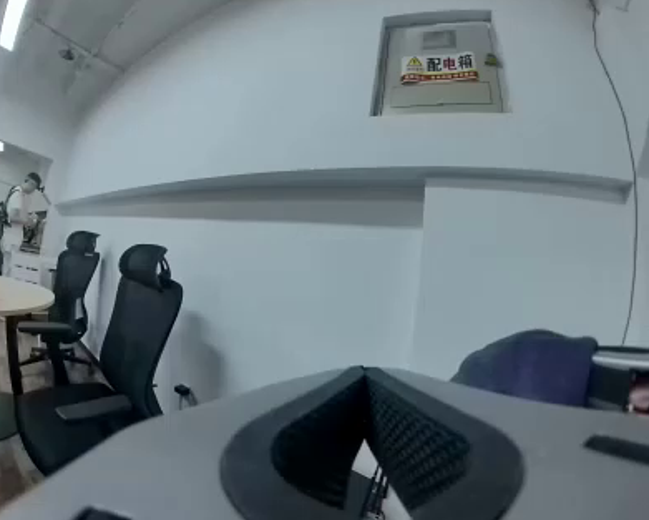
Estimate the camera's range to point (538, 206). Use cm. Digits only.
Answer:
55.1
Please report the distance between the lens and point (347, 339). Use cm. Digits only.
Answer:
90.5
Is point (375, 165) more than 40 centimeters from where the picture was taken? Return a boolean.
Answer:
True
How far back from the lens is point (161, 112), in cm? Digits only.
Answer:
145.8
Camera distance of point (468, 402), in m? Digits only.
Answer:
0.072
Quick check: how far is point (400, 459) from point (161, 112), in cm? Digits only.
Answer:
211.0
